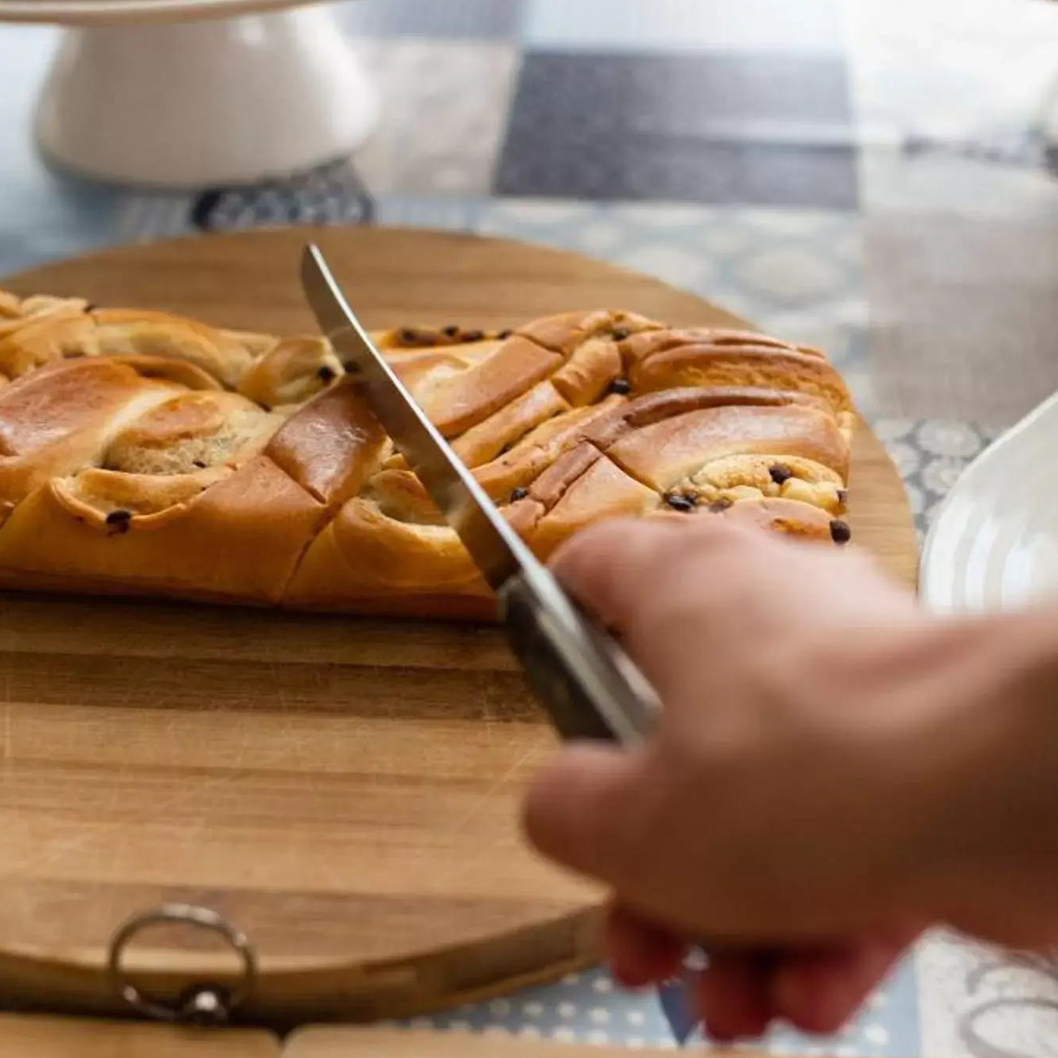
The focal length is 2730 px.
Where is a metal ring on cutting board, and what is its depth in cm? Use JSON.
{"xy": [198, 994], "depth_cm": 61.4}
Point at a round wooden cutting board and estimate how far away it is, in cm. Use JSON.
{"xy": [153, 721], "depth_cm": 68.1}
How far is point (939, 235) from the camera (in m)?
0.94
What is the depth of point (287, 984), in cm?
61.3
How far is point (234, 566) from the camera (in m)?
0.70
